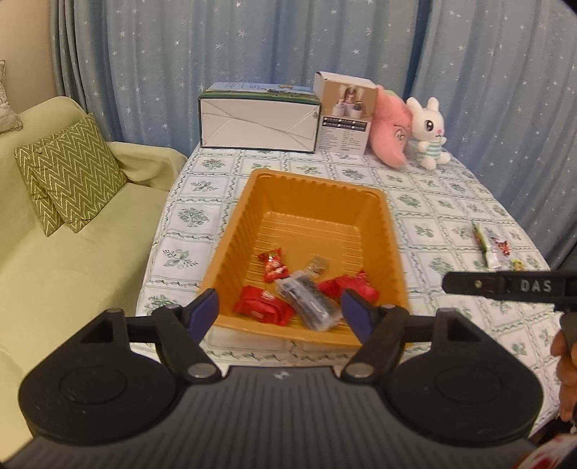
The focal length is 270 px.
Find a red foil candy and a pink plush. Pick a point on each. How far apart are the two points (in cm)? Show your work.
Red foil candy: at (257, 303), depth ≈ 28.3 cm
Pink plush: at (391, 124), depth ≈ 60.6 cm
Offset in the image plane ≈ 45.9 cm
Depth offset = 60.6 − 28.3 = 32.3 cm
Distance = √(offset in the image plane² + depth offset²) = √(45.9² + 32.3²) = 56.1 cm
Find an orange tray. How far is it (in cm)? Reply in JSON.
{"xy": [305, 215], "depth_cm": 43.9}
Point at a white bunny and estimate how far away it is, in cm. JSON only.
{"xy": [427, 121], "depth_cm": 56.6}
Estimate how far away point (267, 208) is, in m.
0.437
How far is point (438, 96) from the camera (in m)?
0.689
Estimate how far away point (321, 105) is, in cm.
54.9
